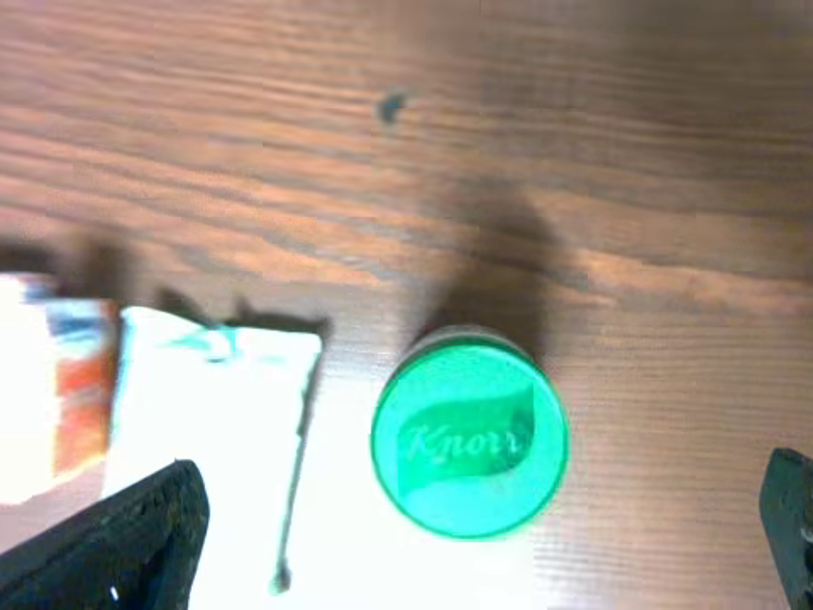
If the picture were rotated 90 degrees to the left, would the teal tissue pack seen at (217, 441) sit above or below the green Knorr lid seen at (470, 438)?
below
If the robot visits the teal tissue pack seen at (217, 441) first and then the green Knorr lid seen at (470, 438), which way does it travel between them, left or right?
right
